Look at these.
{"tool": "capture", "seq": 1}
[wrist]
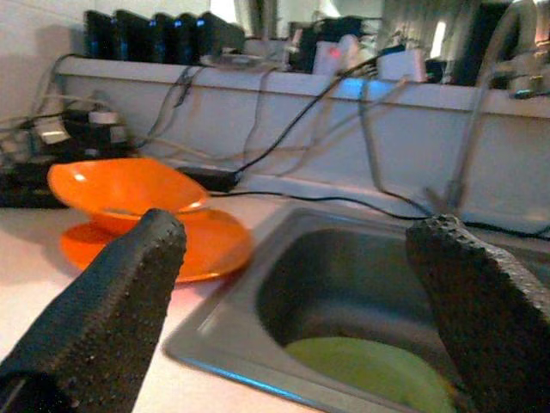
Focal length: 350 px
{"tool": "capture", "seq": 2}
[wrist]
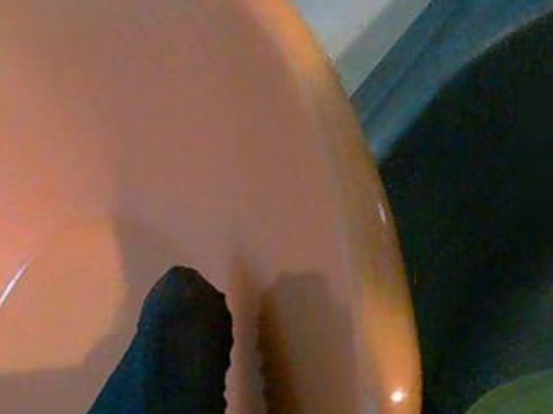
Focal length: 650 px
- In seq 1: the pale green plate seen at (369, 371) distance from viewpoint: 0.475 meters
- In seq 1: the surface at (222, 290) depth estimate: 0.368 meters
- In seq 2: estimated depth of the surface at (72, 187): 0.160 meters
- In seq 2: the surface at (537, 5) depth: 0.328 meters
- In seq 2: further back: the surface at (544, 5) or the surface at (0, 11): the surface at (544, 5)
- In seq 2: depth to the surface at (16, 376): 0.161 meters
